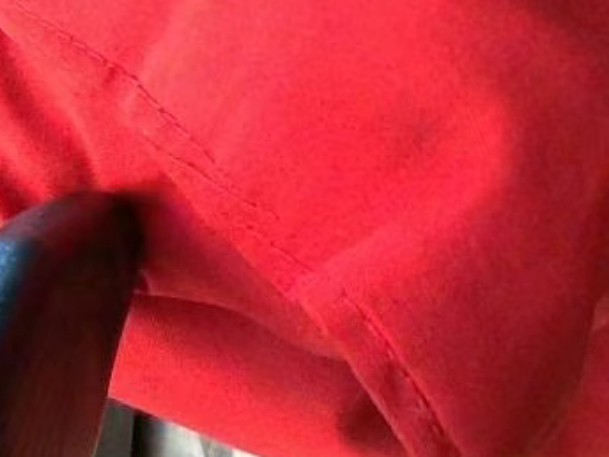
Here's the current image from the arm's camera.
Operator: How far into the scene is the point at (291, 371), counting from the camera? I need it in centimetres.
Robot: 10.8 cm
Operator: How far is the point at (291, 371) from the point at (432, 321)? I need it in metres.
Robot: 0.045 m
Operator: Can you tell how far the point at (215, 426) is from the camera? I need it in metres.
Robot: 0.117 m
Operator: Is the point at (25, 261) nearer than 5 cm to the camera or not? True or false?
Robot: false
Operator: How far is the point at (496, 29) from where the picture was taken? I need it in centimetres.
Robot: 7.6 cm
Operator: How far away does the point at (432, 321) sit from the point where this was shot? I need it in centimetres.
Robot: 6.7 cm
